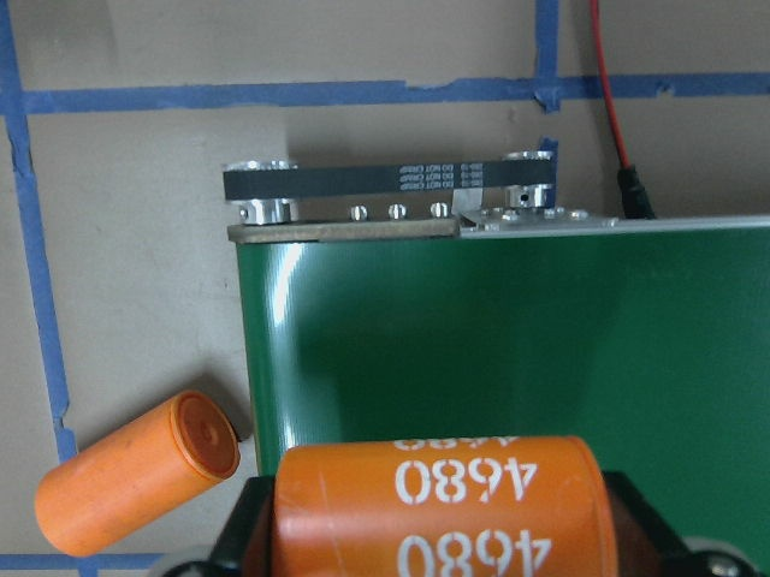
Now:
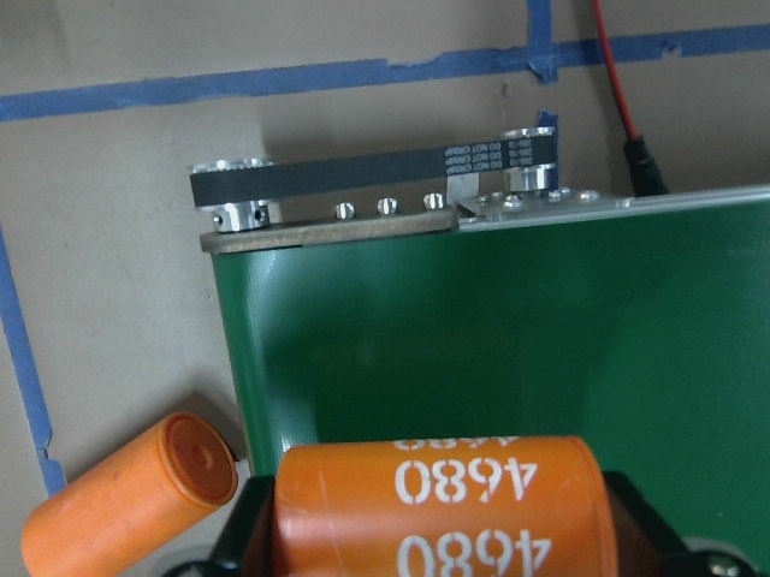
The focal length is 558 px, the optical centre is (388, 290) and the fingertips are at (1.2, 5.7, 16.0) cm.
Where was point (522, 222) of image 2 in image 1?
[518, 234]
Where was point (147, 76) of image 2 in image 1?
[187, 82]
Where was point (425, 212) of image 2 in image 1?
[431, 218]
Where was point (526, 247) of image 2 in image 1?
[520, 255]
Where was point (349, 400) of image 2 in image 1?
[352, 389]
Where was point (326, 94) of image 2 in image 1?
[348, 109]
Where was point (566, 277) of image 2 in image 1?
[555, 284]
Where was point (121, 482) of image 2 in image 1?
[132, 450]
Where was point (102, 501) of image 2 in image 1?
[114, 467]
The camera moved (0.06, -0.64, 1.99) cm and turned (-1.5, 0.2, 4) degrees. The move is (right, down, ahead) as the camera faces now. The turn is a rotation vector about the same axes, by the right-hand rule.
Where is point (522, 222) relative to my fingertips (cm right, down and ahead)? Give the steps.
Same point in image 1: (518, 234)
Lens distortion: small
Corrected for the turn = (518, 234) rotated by (1.5, -0.2, -4) degrees = (512, 210)
Parallax in y = 210 − 222 = -12 px
Pixels from centre = 210 − 290 = -80 px
Depth = (focal length × move down − pixels from centre × move ahead) / parallax = (558 × (-0.64) − (-80) × 1.99) / (-12) = (-357.12 − (-159.2)) / (-12) = -197.92 / (-12) = 16.5 cm
Right of the camera = (x − centre x) × depth / focal length = (522 − 388) × 16.5 / 558 = 4.0 cm
Down from the camera = (y − centre y) × depth / focal length = (222 − 290) × 16.5 / 558 = -2.0 cm
Offset = (right, down, depth) − fingertips = (4.0, -2.0, 16.5) − (1.2, 5.7, 16.0) = (2.8, -7.7, 0.5) cm
Between the fingers? no
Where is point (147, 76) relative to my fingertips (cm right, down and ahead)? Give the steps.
Same point in image 1: (187, 82)
Lens distortion: small
Corrected for the turn = (187, 82) rotated by (1.5, -0.2, -4) degrees = (168, 80)
Parallax in x = 168 − 147 = 21 px
Pixels from centre = 168 − 388 = -220 px
Depth = (focal length × move right − pixels from centre × move ahead) / parallax = (558 × 0.06 − (-220) × 1.99) / 21 = (33.48 − (-437.8)) / 21 = 471.28 / 21 = 22.4 cm
Right of the camera = (x − centre x) × depth / focal length = (147 − 388) × 22.4 / 558 = -9.7 cm
Down from the camera = (y − centre y) × depth / focal length = (76 − 290) × 22.4 / 558 = -8.6 cm
Offset = (right, down, depth) − fingertips = (-9.7, -8.6, 22.4) − (1.2, 5.7, 16.0) = (-10.9, -14.3, 6.4) cm
Between the fingers? no
